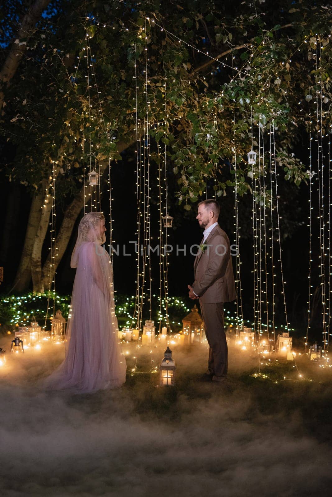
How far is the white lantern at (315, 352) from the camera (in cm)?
553.1
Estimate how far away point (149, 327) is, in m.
6.340
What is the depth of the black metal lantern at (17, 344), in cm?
568.8
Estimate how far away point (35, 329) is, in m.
6.262
